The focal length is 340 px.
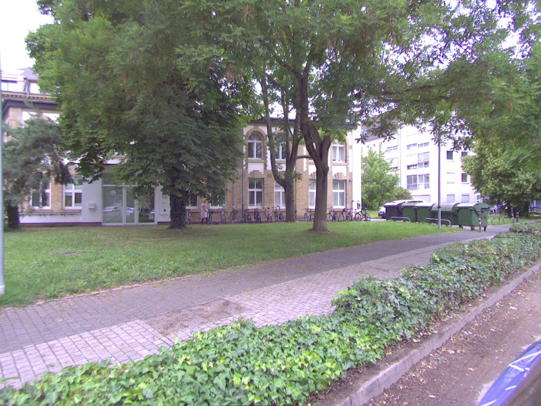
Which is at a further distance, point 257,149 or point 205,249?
point 257,149

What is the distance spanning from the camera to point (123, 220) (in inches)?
817

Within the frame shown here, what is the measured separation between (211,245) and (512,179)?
33.6m

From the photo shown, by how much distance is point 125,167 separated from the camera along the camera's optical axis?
35.6 feet

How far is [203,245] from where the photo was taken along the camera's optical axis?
985cm

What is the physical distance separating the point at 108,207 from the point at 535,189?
119 feet

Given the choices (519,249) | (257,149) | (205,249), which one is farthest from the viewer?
(257,149)

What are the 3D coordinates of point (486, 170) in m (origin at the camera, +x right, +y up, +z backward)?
(20.68, 3.05, -33.61)

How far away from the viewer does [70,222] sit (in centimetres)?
1986

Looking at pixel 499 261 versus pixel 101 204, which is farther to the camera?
pixel 101 204

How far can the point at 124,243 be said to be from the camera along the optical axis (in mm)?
11050

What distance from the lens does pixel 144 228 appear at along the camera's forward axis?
17198 millimetres

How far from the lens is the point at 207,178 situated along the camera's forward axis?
42.0 ft

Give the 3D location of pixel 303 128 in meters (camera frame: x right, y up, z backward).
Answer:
(1.00, 2.25, -10.56)

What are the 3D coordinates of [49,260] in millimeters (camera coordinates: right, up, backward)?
(-4815, -1206, -7032)

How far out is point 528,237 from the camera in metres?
8.12

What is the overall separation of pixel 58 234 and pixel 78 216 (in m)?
6.74

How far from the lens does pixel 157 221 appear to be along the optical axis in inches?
840

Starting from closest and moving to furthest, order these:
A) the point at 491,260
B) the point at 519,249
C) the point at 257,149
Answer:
the point at 491,260 → the point at 519,249 → the point at 257,149

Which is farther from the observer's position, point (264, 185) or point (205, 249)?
point (264, 185)

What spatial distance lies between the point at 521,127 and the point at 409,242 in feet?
14.7

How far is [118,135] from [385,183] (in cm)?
3818

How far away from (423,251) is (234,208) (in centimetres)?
1713
